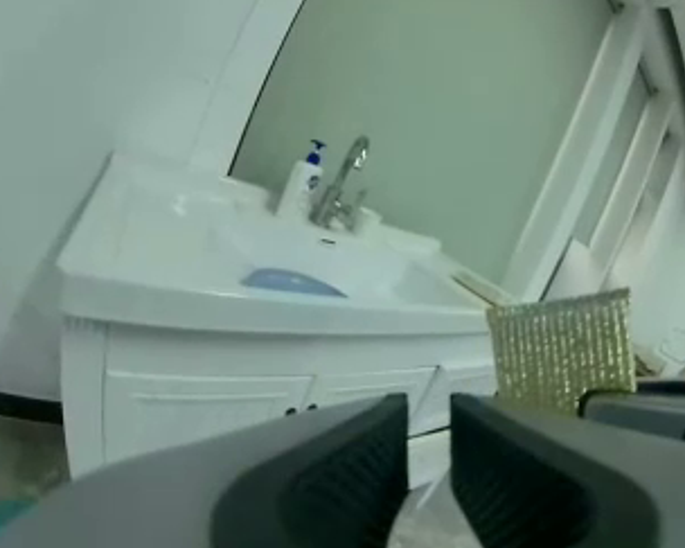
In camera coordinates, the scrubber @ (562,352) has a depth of 17 centimeters.
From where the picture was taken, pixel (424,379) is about 70 centimeters away.
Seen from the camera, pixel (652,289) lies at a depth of 317 centimeters.
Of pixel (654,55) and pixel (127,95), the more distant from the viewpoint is pixel (654,55).
